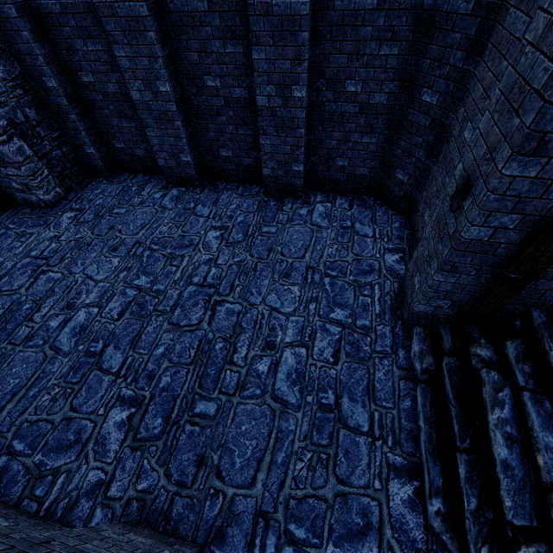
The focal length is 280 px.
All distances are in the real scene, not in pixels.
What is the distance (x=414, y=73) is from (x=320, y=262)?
12.0 ft

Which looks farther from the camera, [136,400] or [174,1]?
[174,1]

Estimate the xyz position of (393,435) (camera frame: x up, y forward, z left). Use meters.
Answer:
(-2.11, 3.66, -1.55)

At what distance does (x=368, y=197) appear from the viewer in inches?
270

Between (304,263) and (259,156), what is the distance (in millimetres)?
3044

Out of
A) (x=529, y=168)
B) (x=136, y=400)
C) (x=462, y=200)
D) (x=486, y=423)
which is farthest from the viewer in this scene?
(x=136, y=400)

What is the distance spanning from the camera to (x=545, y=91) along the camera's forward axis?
203 cm

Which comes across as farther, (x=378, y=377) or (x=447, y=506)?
(x=378, y=377)

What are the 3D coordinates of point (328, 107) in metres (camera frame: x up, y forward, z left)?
(3.39, 5.55, -1.05)

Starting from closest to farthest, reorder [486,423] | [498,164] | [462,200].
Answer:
1. [498,164]
2. [462,200]
3. [486,423]

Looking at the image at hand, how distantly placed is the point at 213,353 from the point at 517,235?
4.19m

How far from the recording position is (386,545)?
9.91 ft

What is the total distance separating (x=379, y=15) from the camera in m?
4.38

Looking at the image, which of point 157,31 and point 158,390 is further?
point 157,31

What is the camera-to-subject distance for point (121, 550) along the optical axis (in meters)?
2.21

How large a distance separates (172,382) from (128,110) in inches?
249

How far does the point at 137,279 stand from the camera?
5504 millimetres

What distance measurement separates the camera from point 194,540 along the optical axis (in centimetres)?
311

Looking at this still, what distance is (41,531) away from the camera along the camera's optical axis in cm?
279

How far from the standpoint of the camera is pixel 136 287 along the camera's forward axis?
538cm

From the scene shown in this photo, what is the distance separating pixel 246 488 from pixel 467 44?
6742 millimetres

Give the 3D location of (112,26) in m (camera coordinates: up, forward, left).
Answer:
(4.50, 4.97, 2.94)

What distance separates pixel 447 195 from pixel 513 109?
1229mm
